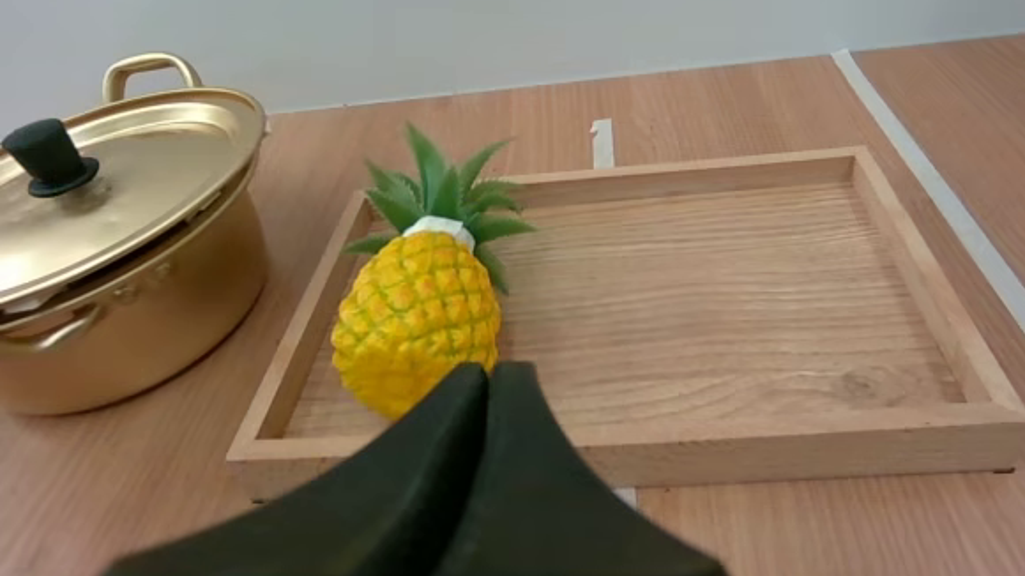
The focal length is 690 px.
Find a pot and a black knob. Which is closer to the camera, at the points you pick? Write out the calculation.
Pot: pixel (131, 237), depth ≈ 25.0 cm
Black knob: pixel (41, 145), depth ≈ 27.7 cm
Compare the depths: 25.0 < 27.7
Answer: pot
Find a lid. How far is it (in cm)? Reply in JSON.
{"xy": [96, 181], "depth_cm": 29.1}
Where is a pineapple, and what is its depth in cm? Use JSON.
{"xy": [417, 313], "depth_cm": 22.1}
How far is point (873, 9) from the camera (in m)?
0.445
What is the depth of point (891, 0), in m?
0.441
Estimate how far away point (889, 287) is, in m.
0.274
